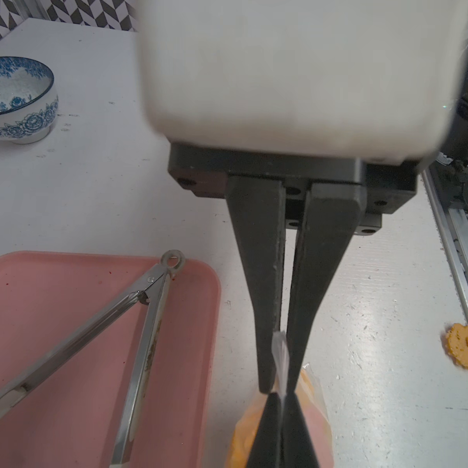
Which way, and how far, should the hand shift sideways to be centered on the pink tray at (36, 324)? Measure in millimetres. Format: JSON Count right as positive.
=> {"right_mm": -205}
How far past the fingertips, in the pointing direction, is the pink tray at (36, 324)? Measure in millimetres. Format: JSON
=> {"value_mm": 115}
